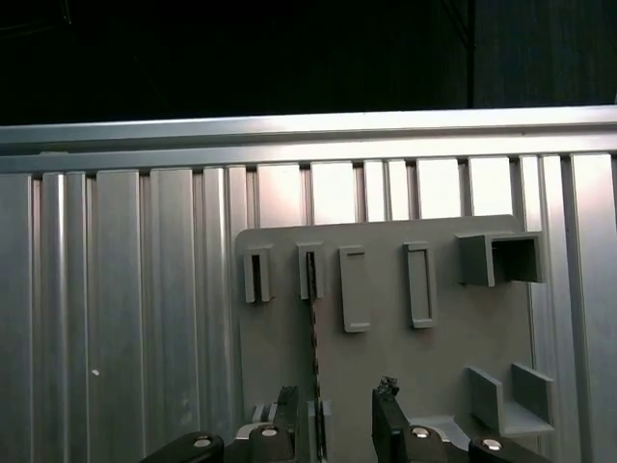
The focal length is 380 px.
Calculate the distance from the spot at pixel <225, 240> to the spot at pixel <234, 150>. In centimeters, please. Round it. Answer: It's about 7 cm.
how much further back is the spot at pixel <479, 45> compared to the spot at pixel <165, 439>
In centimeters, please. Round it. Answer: The gap is 84 cm.
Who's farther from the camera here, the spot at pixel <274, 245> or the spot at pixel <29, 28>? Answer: The spot at pixel <29, 28> is further away.
